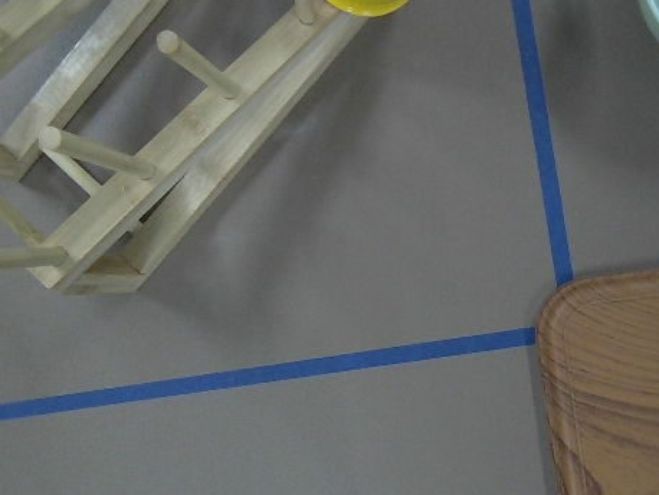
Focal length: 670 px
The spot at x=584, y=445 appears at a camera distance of 0.362 m.
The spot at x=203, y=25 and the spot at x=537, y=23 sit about 0.201 m from each other.
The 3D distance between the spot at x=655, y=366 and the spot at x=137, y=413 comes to 0.308 m.
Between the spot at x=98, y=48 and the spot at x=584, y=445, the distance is 0.366 m.
